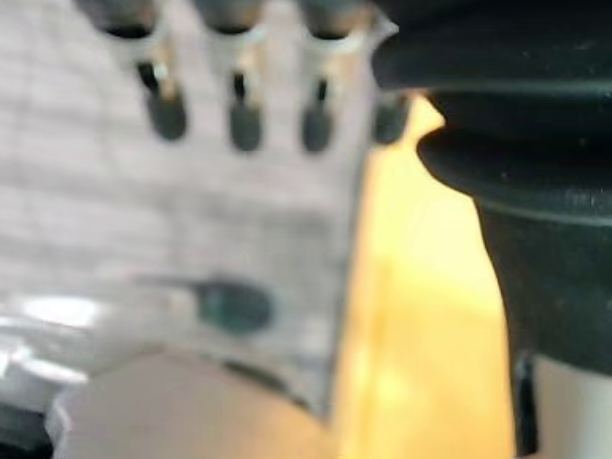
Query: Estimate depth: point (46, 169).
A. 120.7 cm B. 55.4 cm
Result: B
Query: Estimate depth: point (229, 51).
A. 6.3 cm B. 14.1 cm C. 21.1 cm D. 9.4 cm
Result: B
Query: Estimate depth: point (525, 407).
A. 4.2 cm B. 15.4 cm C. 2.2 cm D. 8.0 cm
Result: D
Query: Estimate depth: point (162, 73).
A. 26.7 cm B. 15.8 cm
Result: B
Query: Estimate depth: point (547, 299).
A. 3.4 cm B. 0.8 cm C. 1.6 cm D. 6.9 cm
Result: D
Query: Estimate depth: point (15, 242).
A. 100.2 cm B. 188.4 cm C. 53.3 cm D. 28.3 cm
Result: C
